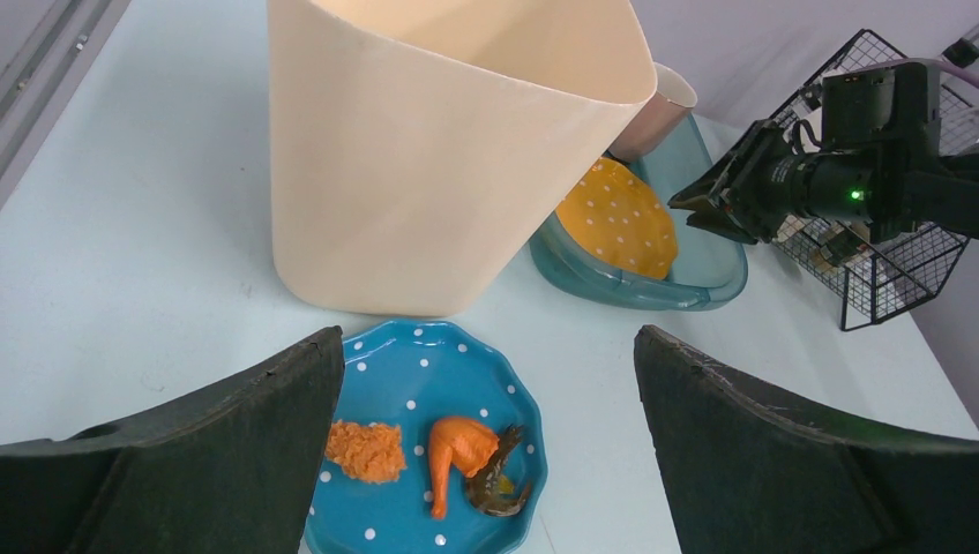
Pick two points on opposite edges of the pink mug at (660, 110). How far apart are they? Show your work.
Physical size ≈ 11.8 cm
Endpoints: (633, 160), (679, 76)
Size in pixels = √((679 − 633)² + (160 − 76)²) = 96 px
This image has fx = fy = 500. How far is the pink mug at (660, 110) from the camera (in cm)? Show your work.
Depth = focal length × physical size ÷ size in pixels = 500 × 11.8 ÷ 96 = 61.5 cm
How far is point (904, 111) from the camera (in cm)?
35.7
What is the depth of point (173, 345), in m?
0.353
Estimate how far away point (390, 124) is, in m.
0.239
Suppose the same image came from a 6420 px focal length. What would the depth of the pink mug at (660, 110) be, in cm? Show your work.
Depth = focal length × physical size ÷ size in pixels = 6420 × 11.8 ÷ 96 = 789.1 cm
